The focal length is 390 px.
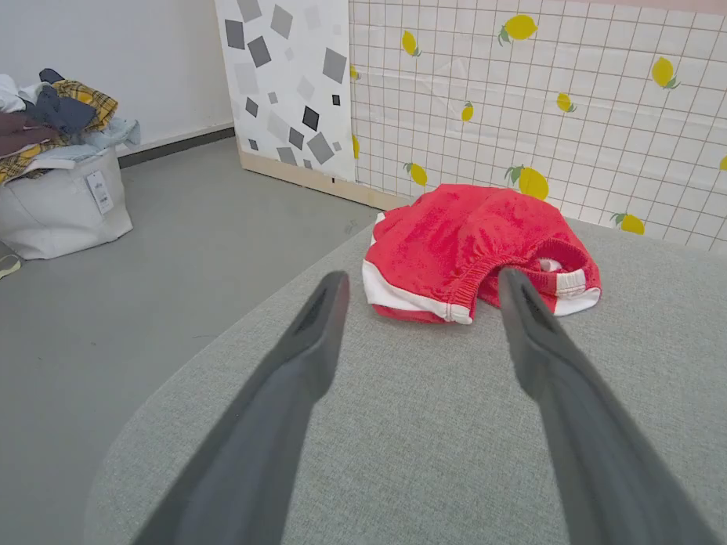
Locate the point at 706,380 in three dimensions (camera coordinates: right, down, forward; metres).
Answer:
(0.238, 0.076, 0.239)

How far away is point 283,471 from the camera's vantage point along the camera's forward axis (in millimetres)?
72

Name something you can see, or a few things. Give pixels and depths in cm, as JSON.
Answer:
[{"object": "garment", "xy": [473, 246], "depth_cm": 30.3}]

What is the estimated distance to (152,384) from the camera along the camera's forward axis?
0.762 m

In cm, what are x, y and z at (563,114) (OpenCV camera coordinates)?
(46.0, -36.6, 82.0)

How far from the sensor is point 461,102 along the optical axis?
3.084 ft

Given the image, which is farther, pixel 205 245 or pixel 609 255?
pixel 205 245

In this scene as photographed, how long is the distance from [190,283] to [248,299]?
0.569ft

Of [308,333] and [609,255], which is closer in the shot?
[308,333]

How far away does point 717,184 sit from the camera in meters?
0.713

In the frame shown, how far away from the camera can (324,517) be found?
0.697 ft

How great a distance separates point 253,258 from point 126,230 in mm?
432

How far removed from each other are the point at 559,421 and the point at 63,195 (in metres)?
1.257

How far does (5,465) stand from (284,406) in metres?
0.852

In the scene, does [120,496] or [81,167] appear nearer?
[120,496]

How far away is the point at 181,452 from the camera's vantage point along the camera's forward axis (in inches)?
10.02

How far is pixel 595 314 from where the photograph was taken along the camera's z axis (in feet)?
0.984

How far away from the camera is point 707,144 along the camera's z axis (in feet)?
2.269
